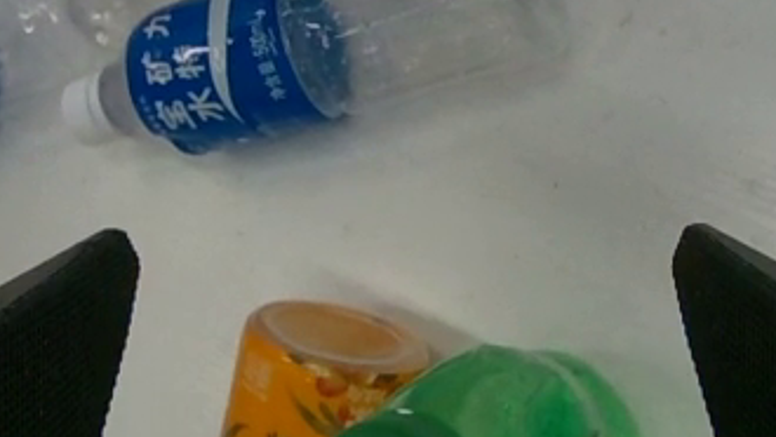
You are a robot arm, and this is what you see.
### In this view, are the fingertips located to the right of the blue label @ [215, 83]?
(a) No (b) Yes
b

### Hey, if I nudge the gripper 32 centimeters forward, are the fingertips going to end up short of the blue label?
(a) No (b) Yes
a

